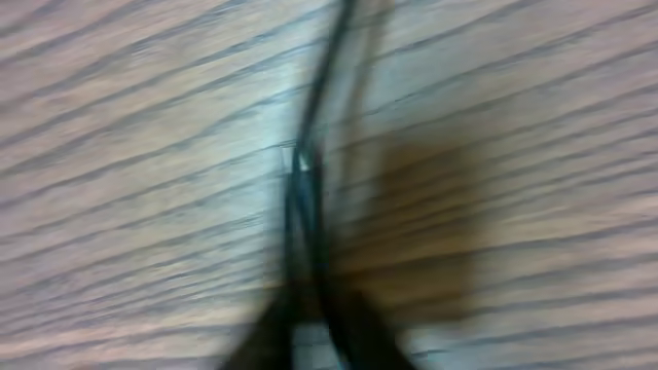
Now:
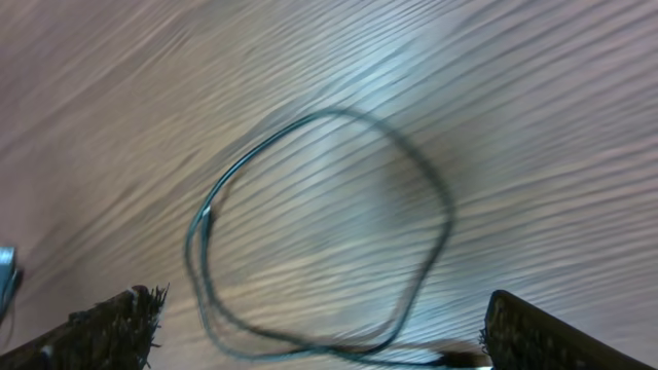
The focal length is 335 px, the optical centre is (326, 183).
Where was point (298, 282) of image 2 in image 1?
out of view
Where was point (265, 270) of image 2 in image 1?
out of view
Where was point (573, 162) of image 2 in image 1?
[567, 214]
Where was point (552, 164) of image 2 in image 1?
[519, 213]
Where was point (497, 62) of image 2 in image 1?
out of view
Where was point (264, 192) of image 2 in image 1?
out of view
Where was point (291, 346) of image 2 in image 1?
out of view
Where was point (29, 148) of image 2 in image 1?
out of view
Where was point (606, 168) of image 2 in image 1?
[641, 238]
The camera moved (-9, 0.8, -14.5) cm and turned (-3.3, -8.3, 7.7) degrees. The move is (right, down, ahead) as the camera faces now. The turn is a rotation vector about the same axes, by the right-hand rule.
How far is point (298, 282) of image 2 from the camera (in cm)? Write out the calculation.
Match in image 1: out of view, so can't triangulate
Estimated depth ≈ 28.7 cm
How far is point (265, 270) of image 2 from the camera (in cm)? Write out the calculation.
Match in image 1: out of view, so can't triangulate
Estimated depth ≈ 29.2 cm
